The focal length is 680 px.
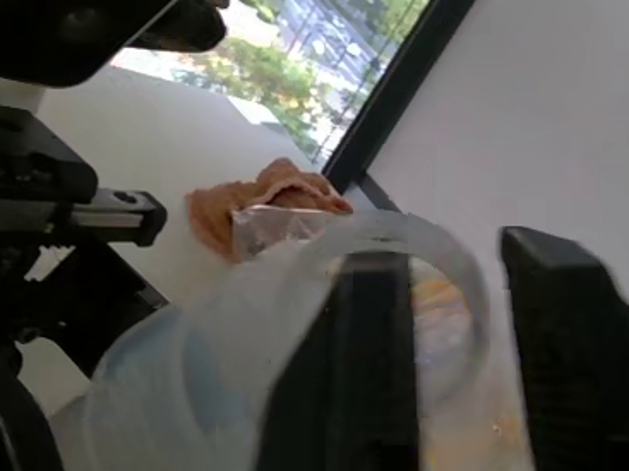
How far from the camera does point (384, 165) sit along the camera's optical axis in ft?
2.882

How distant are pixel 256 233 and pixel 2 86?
32.7cm

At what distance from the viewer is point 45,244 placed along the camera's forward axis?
6.42 inches

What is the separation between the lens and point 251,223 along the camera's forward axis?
478mm

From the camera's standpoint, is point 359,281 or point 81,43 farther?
point 81,43

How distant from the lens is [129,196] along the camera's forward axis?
0.611 ft

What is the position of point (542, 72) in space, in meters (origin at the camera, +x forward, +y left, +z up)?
(0.730, -0.252, 0.181)

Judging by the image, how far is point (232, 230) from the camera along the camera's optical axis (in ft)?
1.613

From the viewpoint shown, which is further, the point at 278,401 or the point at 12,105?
the point at 12,105

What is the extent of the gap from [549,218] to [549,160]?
0.063 meters

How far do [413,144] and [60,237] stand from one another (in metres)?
0.719

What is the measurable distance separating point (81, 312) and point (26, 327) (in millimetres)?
13

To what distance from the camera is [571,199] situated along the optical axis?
2.213 feet

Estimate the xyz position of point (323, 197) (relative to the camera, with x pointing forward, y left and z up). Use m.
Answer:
(0.536, -0.007, 0.030)

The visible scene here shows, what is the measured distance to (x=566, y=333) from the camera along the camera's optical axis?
73mm

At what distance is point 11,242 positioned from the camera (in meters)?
0.154

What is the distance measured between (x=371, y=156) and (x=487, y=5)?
0.239m

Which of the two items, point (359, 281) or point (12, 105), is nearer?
point (359, 281)

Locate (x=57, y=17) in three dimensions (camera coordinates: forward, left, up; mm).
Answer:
(132, 49, 41)

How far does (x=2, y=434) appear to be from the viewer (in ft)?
0.339

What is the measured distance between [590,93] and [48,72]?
25.26 inches
